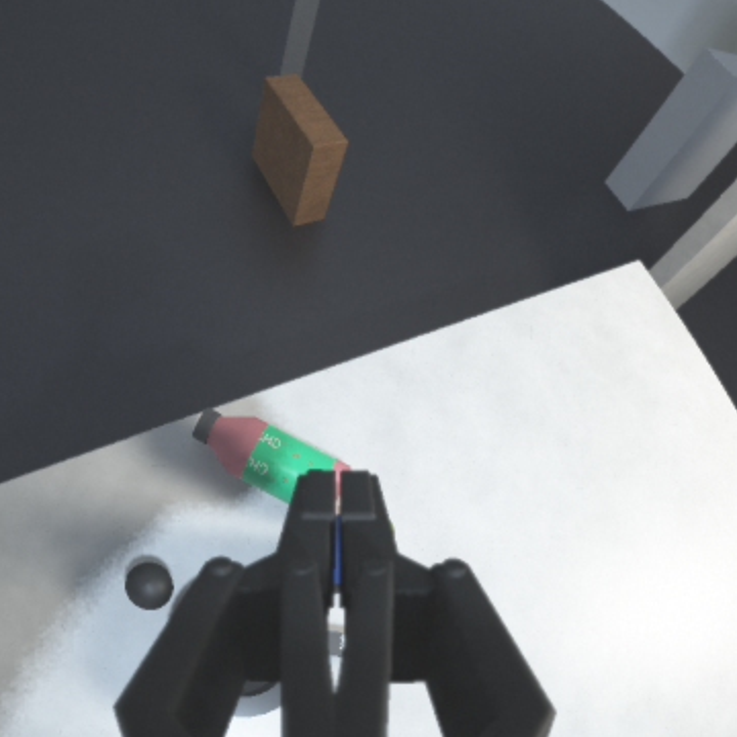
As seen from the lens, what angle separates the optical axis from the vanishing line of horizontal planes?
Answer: About 57 deg
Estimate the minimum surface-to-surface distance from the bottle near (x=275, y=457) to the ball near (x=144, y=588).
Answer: About 9.8 centimeters
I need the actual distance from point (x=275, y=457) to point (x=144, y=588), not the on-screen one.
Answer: About 15.0 centimeters
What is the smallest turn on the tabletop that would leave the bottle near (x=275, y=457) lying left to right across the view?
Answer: About 23 deg
